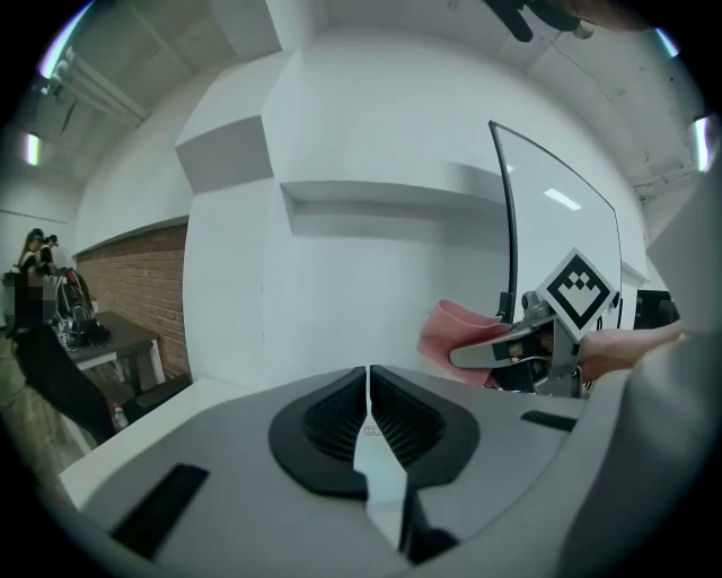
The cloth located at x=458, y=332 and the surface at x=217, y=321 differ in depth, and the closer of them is the cloth located at x=458, y=332.
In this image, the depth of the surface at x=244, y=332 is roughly 48.6 cm.
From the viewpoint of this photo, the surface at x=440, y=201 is 58.0 cm away.
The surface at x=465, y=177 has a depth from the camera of 49.8 cm.
